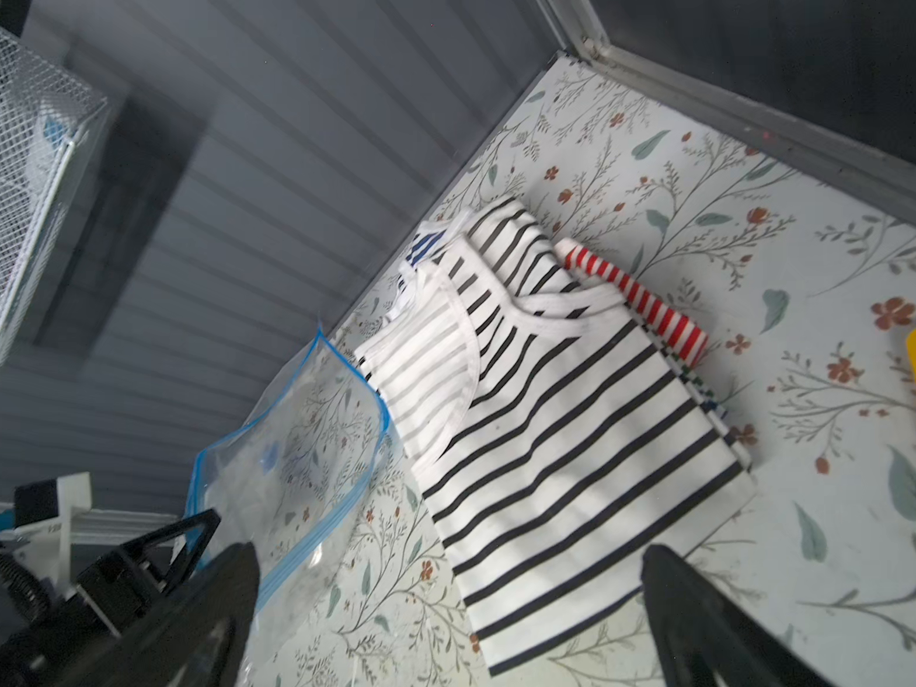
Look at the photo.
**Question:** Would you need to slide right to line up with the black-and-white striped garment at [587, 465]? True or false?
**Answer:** true

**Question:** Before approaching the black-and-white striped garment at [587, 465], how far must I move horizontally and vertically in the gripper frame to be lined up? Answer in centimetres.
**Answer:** You'd move 7.9 cm to the right and 7.7 cm down.

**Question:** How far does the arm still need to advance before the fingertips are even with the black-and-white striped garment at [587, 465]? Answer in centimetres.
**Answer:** 11.7 cm ahead.

